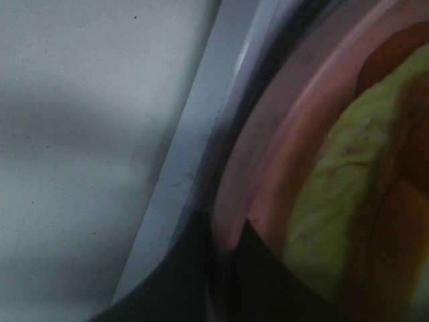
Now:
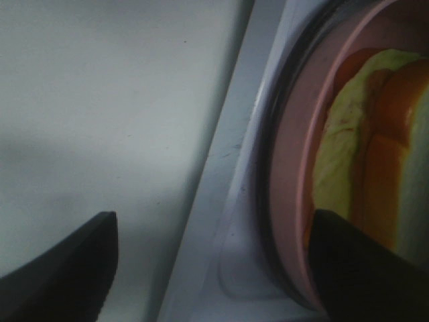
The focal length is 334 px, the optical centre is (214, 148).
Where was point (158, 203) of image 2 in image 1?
[95, 231]
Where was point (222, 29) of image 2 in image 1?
[187, 11]
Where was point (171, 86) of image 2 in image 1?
[113, 85]
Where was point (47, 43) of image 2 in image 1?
out of view
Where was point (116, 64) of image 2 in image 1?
[26, 55]
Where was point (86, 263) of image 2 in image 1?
on the gripper
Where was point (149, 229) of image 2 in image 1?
[83, 262]
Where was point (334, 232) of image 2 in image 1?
on the gripper
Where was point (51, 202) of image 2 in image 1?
out of view
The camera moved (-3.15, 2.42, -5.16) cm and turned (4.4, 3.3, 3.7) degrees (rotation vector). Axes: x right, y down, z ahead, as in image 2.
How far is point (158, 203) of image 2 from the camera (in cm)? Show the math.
Match in image 1: (95, 231)
Lens distortion: small
Corrected for the turn = (95, 231) rotated by (-4.4, -3.3, -3.7) degrees = (76, 270)
Disparity in x = 76 - 158 = -82 px
Pixels from centre = 76 - 214 = -138 px
Depth = (focal length × move right - pixels from centre × move ahead) / disparity = (334 × (-3.15) - (-138) × (-5.16)) / (-82) = (-1052.1 - 712.08) / (-82) = -1764.18 / (-82) = 21.5 cm
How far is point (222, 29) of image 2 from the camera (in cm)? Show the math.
Match in image 1: (187, 11)
Lens distortion: small
Corrected for the turn = (187, 11) rotated by (-4.4, -3.3, -3.7) degrees = (161, 42)
Disparity in x = 161 - 222 = -61 px
Pixels from centre = 161 - 214 = -53 px
Depth = (focal length × move right - pixels from centre × move ahead) / disparity = (334 × (-3.15) - (-53) × (-5.16)) / (-61) = (-1052.1 - 273.48) / (-61) = -1325.58 / (-61) = 21.7 cm
